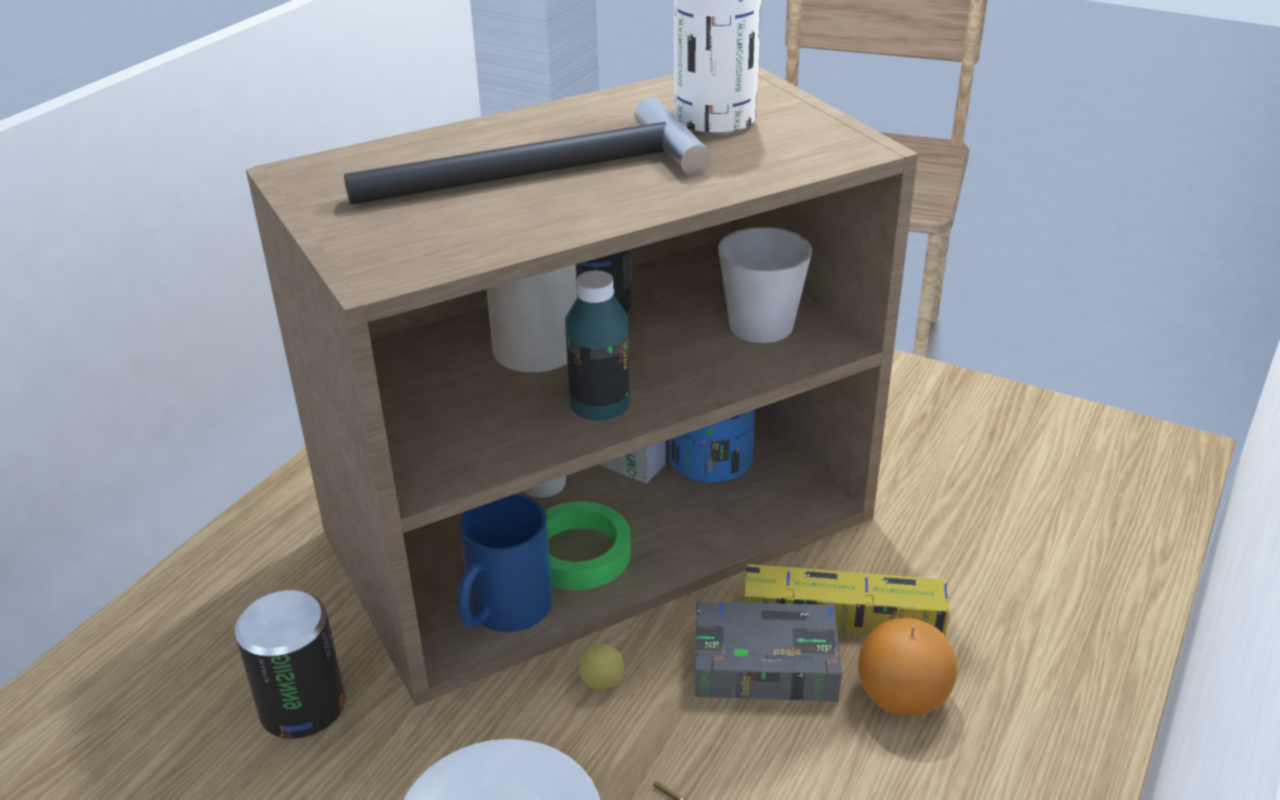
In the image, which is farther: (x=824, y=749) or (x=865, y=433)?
(x=865, y=433)

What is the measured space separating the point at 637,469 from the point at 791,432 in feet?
0.582

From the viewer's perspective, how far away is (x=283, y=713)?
102.9 cm

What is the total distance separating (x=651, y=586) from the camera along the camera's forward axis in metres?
1.178

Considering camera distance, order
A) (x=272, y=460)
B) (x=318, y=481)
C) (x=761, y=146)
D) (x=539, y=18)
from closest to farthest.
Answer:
1. (x=761, y=146)
2. (x=318, y=481)
3. (x=272, y=460)
4. (x=539, y=18)

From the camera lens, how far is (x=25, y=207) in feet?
3.624

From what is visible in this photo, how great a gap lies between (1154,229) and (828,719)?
8.962ft

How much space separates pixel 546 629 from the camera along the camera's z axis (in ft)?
3.719

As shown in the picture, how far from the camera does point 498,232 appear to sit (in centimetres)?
93.7

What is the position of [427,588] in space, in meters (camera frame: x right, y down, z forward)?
(-0.203, 0.180, 1.180)

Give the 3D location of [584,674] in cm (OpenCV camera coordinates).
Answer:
(-4.8, 23.9, 107.4)

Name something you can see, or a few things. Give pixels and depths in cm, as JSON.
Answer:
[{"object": "mug", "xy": [505, 573], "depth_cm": 109.0}]

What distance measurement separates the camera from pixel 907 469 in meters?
1.339

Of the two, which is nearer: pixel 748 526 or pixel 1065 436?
pixel 748 526

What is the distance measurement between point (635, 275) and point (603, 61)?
341.8 cm

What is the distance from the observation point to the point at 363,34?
1.432 metres

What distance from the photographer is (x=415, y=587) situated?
118.1 centimetres

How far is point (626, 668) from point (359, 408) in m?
0.369
